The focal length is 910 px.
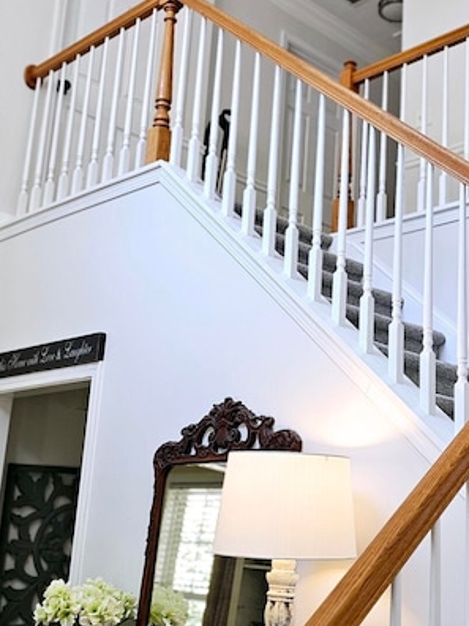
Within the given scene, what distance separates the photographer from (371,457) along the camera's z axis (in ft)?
9.04

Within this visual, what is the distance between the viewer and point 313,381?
3012mm

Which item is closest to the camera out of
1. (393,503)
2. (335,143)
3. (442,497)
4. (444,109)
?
(442,497)

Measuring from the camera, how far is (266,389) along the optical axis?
10.5 feet

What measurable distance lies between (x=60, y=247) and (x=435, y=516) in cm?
312

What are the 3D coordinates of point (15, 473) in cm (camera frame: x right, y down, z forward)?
(-117, 86, 513)

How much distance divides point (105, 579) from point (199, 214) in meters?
1.50

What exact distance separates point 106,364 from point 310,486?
1669 millimetres

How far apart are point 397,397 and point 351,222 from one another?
89.5 inches

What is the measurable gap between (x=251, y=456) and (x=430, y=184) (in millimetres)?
1036

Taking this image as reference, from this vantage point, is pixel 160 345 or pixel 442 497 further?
pixel 160 345

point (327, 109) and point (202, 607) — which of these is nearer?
point (202, 607)

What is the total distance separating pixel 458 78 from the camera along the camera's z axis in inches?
212

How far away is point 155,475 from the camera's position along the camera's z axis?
141 inches

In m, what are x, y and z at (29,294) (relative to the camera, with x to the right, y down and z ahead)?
(-0.98, -0.09, 4.58)

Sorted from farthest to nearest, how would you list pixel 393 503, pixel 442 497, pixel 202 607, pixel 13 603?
pixel 13 603 → pixel 202 607 → pixel 393 503 → pixel 442 497

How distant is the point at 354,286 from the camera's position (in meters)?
3.75

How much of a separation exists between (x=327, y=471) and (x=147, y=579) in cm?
121

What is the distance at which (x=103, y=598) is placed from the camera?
340 centimetres

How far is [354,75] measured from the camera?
4756 millimetres

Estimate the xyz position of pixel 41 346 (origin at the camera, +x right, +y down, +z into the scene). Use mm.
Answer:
(-873, 153, 4339)

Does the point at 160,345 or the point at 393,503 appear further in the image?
the point at 160,345

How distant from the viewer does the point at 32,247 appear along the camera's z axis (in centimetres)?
463
